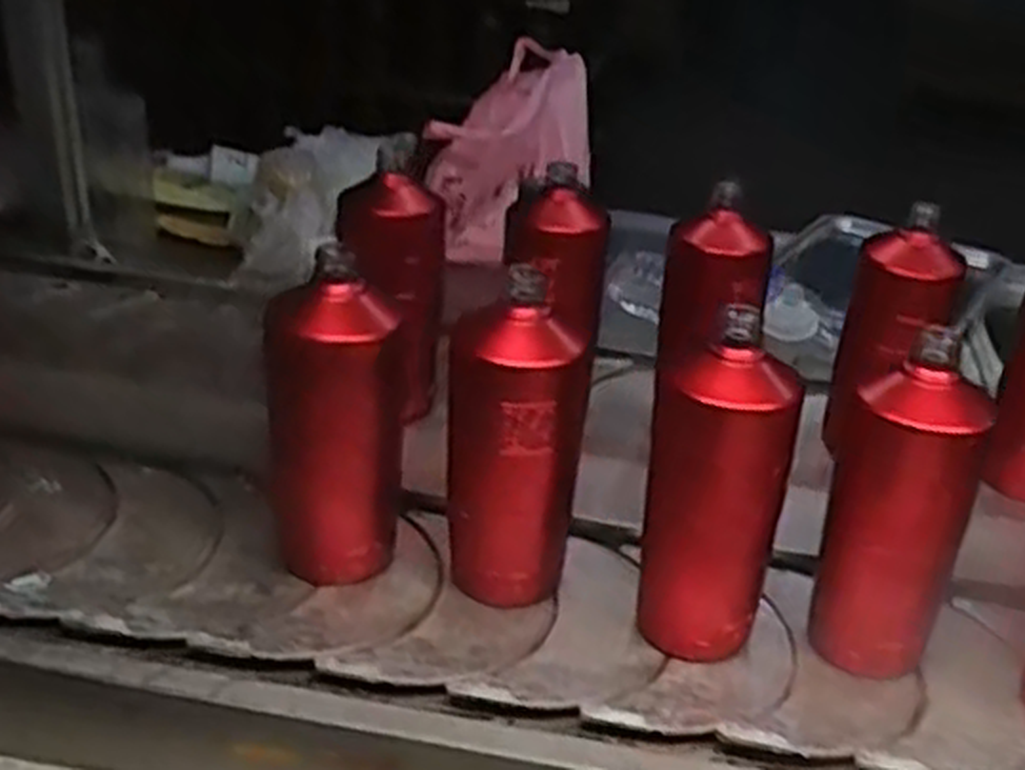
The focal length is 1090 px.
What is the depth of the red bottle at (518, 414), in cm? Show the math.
Edges: (523, 262), (512, 608)
Real span ≈ 21.1 cm
Span in pixels = √((523 − 512)² + (608 − 262)²) = 346 px
Depth = focal length × real span ÷ span in pixels = 1090 × 21.1 ÷ 346 = 66.5 cm
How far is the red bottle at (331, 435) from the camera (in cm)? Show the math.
Edges: (333, 243), (331, 585)
Real span ≈ 21.0 cm
Span in pixels = √((333 − 331)² + (585 − 243)²) = 342 px
Depth = focal length × real span ÷ span in pixels = 1090 × 21.0 ÷ 342 = 66.9 cm
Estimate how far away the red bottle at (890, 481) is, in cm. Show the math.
Edges: (942, 326), (860, 676)
Real span ≈ 21.3 cm
Span in pixels = √((942 − 860)² + (676 − 326)²) = 359 px
Depth = focal length × real span ÷ span in pixels = 1090 × 21.3 ÷ 359 = 64.7 cm
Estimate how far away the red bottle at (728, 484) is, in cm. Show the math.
Edges: (748, 304), (683, 660)
Real span ≈ 21.4 cm
Span in pixels = √((748 − 683)² + (660 − 304)²) = 362 px
Depth = focal length × real span ÷ span in pixels = 1090 × 21.4 ÷ 362 = 64.4 cm
